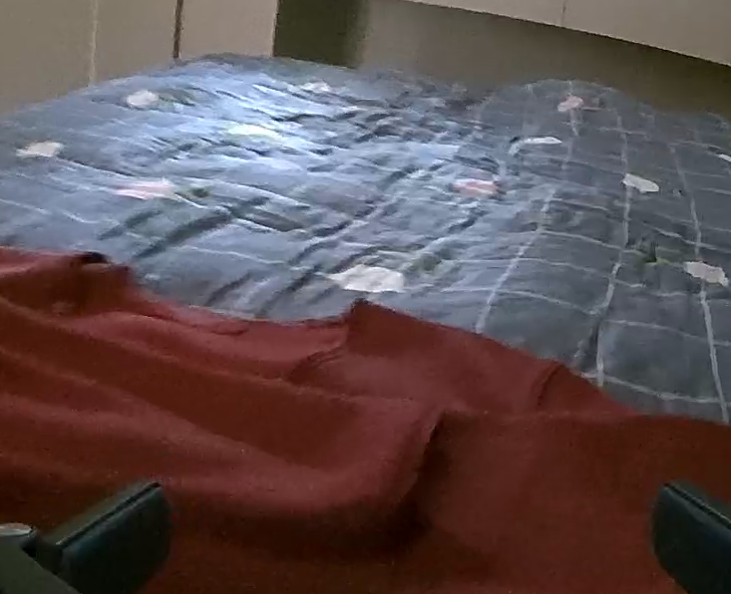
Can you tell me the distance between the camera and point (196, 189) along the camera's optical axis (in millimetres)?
588

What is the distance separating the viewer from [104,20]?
6.250 ft

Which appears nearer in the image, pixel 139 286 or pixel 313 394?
pixel 313 394

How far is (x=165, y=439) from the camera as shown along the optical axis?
0.262m

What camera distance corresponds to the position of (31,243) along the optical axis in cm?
46.3

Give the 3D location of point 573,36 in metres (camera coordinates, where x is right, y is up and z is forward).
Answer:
(0.513, 0.654, 1.737)

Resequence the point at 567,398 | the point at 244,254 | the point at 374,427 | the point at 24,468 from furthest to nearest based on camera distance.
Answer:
the point at 244,254, the point at 567,398, the point at 374,427, the point at 24,468

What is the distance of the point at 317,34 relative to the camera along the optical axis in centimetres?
202.4

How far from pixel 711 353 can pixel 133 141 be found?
1.846 ft

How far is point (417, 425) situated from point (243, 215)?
32.8 cm

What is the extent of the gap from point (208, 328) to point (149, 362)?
0.077 meters

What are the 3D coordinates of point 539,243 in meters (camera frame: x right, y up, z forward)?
(0.129, 0.040, 0.547)

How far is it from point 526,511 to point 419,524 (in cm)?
3.7

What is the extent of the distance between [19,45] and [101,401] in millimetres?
1698

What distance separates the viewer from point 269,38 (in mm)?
1797

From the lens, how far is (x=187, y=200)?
562 millimetres

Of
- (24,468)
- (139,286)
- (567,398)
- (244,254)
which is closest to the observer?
(24,468)

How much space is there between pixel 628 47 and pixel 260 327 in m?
1.594

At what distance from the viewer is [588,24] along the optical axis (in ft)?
5.175

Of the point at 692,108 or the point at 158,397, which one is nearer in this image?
the point at 158,397

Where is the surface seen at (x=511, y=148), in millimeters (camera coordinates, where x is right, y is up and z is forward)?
(168, 172, 845)

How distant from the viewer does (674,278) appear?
1.673ft

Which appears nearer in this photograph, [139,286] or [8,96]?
[139,286]
